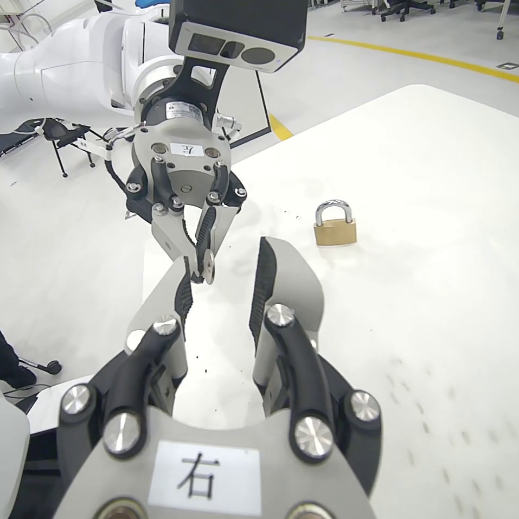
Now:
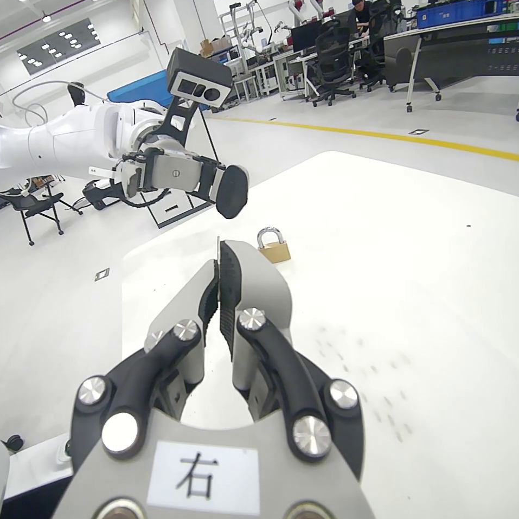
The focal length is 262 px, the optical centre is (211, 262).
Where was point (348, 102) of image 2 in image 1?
[425, 18]
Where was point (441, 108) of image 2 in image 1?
out of view
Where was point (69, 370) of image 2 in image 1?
[100, 306]
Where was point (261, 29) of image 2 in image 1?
out of view
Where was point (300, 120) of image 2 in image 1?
[364, 38]
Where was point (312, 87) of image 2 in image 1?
out of view
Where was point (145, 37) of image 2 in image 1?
out of view
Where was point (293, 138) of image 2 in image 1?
[354, 60]
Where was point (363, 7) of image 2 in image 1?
out of view
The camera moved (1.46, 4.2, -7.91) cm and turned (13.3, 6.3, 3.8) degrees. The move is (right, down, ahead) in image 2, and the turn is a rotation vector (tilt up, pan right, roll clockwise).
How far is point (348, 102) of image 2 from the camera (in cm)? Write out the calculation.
Match in image 1: (425, 18)
Lens distortion: too large to triangulate
Depth by eye ≈ 347.4 cm
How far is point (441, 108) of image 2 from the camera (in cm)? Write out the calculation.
Match in image 1: out of view, so can't triangulate
Depth by eye ≈ 231.6 cm
